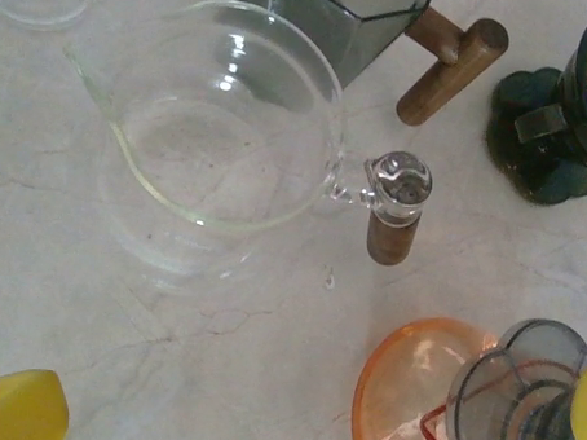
farther from camera (point column 360, row 39 vs point column 87, row 29): point column 87, row 29
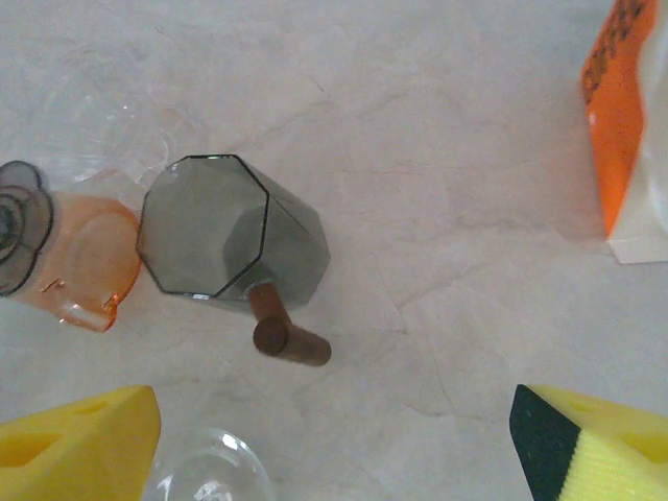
farther from camera (point column 372, row 430 vs point column 286, row 339): point column 372, row 430
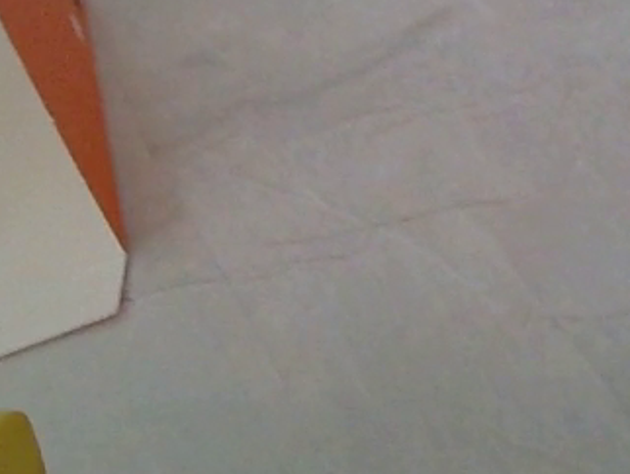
farther from camera (point column 135, row 473 vs point column 261, row 153): point column 261, row 153
